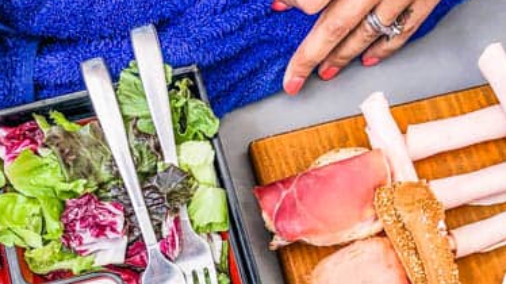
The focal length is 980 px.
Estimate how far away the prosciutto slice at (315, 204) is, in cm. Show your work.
Opposite edges: (262, 218), (389, 178)
Real size ≈ 8.3 cm
Size in pixels = √((389 − 262)² + (218 − 178)²) = 133 px
Distance from the camera = focal length × real size ÷ size in pixels = 980 × 8.3 ÷ 133 = 61.2 cm
